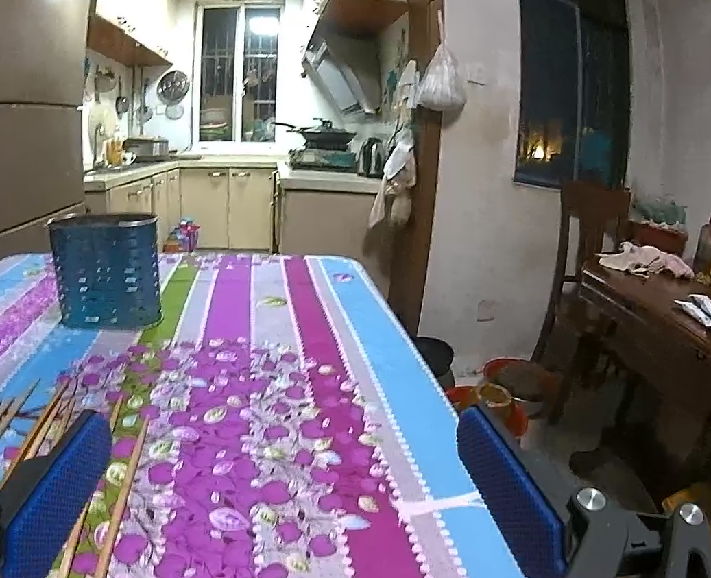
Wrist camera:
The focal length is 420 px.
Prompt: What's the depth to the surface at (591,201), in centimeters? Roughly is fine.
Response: 172 centimeters

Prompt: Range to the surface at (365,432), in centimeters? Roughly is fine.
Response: 37 centimeters

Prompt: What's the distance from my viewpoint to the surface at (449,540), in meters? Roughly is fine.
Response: 0.26 meters

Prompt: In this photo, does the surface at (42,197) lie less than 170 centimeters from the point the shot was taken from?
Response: yes

